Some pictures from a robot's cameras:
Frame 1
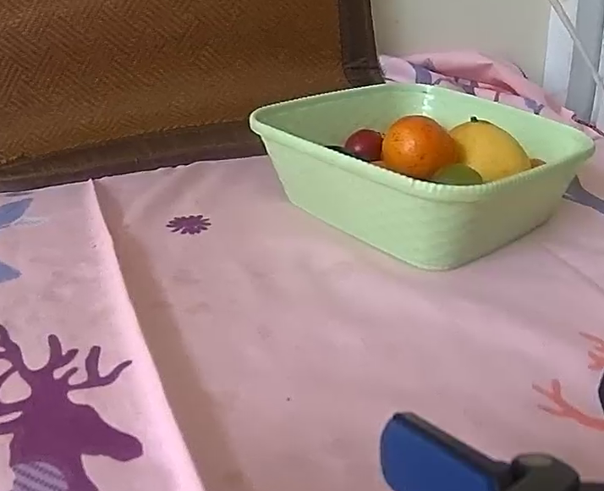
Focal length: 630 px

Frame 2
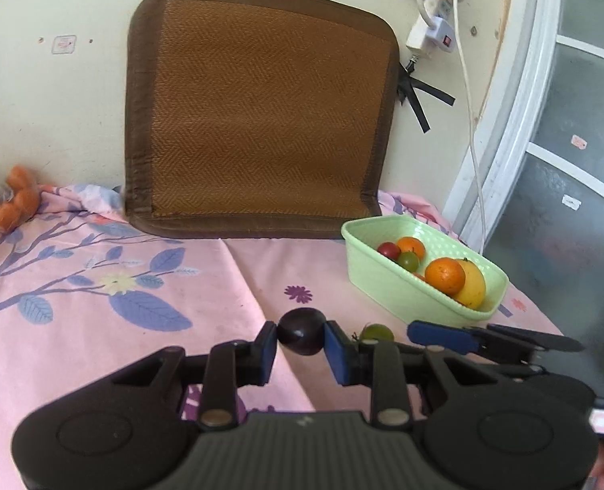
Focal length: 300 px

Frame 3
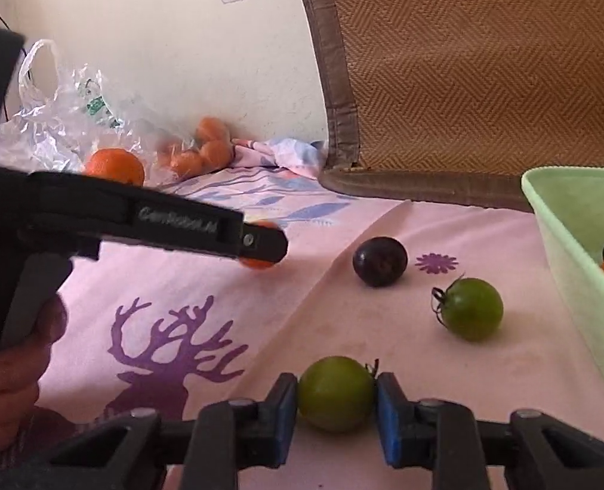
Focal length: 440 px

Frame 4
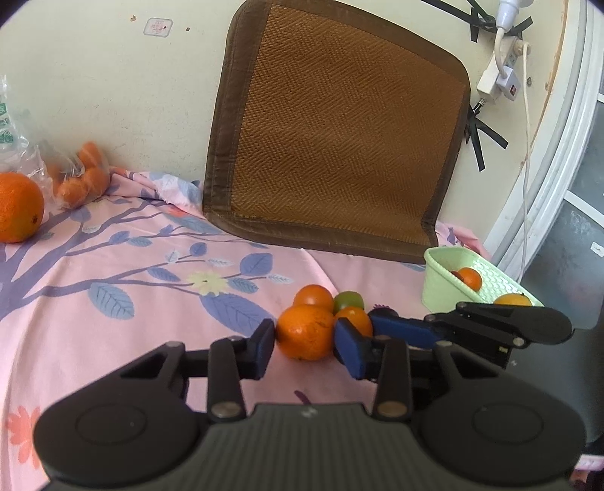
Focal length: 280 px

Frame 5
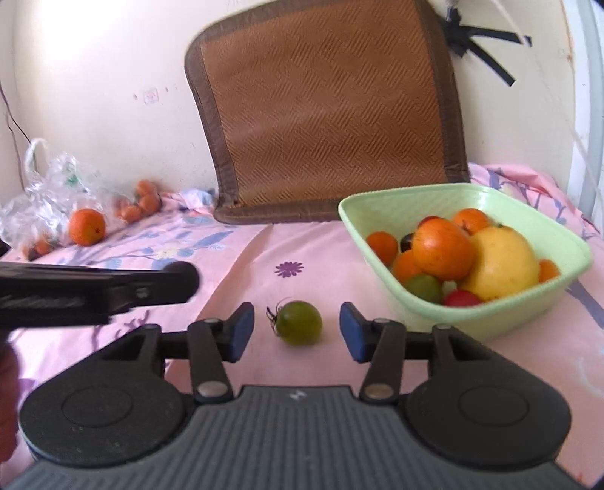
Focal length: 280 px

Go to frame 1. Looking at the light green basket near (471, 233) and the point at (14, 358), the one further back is the light green basket near (471, 233).
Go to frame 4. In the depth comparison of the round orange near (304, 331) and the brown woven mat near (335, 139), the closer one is the round orange.
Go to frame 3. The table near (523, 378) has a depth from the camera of 16.0cm.
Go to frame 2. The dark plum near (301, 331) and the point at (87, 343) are 14.7cm apart.
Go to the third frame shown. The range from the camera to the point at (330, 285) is 24.3cm.
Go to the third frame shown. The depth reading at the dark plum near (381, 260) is 23.6cm.
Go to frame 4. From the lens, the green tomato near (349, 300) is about 20.8cm away.
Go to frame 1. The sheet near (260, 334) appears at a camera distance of 27.7cm.
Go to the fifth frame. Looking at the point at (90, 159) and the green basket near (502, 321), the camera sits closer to the green basket near (502, 321).
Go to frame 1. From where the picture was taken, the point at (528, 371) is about 26.0cm away.
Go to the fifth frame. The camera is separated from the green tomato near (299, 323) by 16.4cm.
